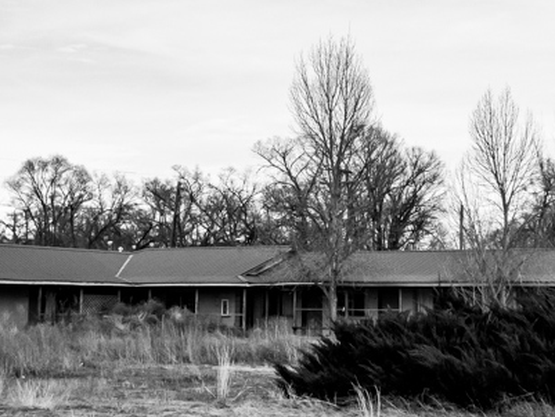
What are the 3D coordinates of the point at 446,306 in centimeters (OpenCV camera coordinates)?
(219, 128, 1497)

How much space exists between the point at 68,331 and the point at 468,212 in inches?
456

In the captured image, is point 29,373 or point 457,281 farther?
point 457,281

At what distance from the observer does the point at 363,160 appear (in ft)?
153

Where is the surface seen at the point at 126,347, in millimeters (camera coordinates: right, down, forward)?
(-2828, 2609, 22570)

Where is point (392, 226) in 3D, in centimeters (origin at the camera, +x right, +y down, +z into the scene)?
(713, 113, 7151)

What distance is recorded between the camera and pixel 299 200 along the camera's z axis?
153ft

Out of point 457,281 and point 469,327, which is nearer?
point 469,327

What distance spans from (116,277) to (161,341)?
31866mm

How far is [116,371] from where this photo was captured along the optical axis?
18.0m

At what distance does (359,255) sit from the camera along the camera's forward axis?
49720mm

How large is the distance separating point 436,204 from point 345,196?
2756cm

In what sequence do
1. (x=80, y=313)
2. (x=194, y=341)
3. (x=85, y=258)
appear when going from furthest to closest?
(x=85, y=258) > (x=80, y=313) > (x=194, y=341)

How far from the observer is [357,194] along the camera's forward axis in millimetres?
44553

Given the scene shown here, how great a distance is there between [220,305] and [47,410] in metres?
41.7

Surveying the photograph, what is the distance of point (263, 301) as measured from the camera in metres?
52.5

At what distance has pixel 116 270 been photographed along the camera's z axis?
2221 inches

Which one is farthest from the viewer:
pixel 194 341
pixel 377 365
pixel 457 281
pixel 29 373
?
pixel 457 281

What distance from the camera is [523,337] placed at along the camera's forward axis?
12.7m

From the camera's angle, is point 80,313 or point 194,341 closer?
point 194,341

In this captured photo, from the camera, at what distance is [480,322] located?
13666 mm

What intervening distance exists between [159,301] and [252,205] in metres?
27.8

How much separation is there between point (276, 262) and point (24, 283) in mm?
10458
